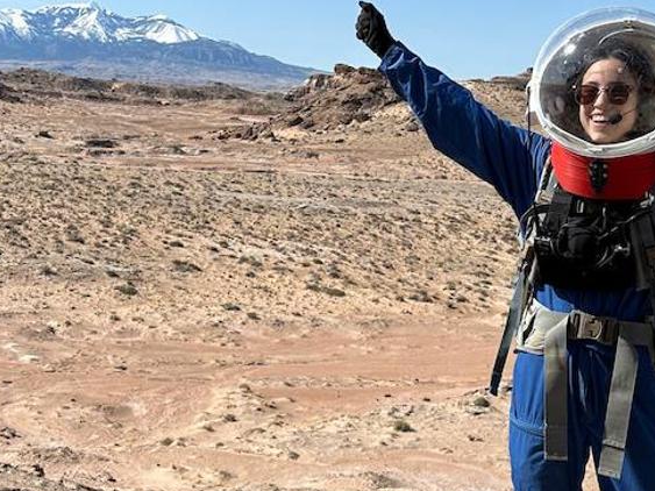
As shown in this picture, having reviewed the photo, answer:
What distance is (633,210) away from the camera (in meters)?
2.86

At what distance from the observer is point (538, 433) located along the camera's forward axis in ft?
9.44

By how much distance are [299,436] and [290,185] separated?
81.6 feet

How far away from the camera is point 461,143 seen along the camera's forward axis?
3.16 m

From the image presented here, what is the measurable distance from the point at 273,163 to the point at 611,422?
42.7m

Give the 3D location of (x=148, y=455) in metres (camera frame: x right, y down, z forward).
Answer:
(-1.72, 2.01, 10.82)

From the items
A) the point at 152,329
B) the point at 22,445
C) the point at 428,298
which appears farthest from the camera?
the point at 428,298

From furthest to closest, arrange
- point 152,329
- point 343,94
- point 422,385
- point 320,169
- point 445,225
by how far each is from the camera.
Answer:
point 343,94, point 320,169, point 445,225, point 152,329, point 422,385

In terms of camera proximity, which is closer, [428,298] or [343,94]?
[428,298]

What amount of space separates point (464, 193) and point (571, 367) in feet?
113

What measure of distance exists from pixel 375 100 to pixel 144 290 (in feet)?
138

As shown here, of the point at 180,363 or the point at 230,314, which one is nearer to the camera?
the point at 180,363

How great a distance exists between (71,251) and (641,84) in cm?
1903

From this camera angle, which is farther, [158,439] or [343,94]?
[343,94]

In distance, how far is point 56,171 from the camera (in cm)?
3409

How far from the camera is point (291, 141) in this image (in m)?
54.3

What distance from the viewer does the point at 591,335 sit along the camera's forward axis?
2810 mm

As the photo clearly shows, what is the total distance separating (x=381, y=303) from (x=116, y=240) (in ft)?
21.0

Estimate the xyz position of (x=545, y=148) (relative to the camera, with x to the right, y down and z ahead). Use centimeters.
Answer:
(59, -26, 316)

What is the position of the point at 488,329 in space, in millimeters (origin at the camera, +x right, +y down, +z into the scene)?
(2452, 1292, 17447)

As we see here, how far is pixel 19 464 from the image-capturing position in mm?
9996

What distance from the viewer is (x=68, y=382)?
13181 mm

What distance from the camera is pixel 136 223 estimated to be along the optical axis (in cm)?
2477
